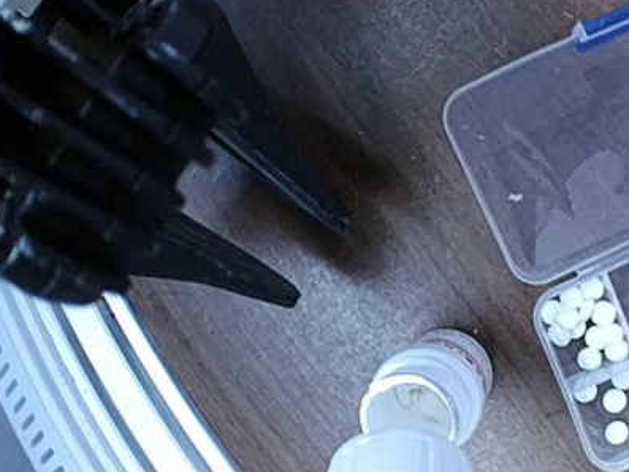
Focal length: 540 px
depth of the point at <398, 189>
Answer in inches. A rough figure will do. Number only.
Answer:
7
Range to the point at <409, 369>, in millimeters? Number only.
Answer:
137
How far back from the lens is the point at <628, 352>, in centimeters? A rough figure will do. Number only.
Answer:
15
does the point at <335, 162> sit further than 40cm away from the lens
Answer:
No
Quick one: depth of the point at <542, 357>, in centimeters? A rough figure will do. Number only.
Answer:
17
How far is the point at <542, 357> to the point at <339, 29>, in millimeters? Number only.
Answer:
143
